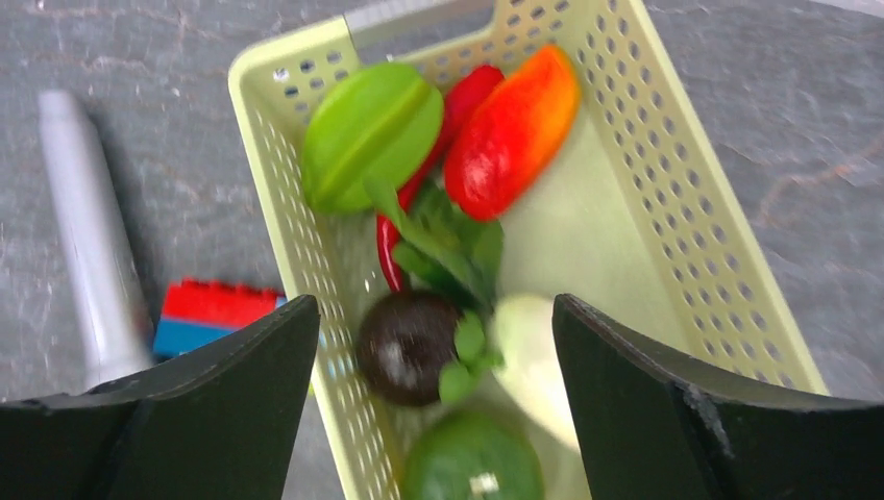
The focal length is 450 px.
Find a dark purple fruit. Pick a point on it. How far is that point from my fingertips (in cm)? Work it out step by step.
Where the fingertips would meet: at (434, 302), depth ≈ 15.0 cm
Dark purple fruit: at (410, 323), depth ≈ 22.2 cm
Ahead = object depth − fingertip depth = 22.2 − 15.0 = 7.2 cm
Right of the fingertips ≈ -1.3 cm
Down from the fingertips ≈ 1.9 cm
Distance = √(ahead² + right² + down²) = √(7.2² + (-1.3)² + 1.9²) = 7.6 cm
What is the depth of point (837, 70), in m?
0.309
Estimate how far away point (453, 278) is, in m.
0.243
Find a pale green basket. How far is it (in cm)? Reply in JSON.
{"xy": [628, 228], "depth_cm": 28.8}
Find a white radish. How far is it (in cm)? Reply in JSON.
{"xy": [520, 328], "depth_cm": 23.2}
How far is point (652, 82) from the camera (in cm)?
22.9
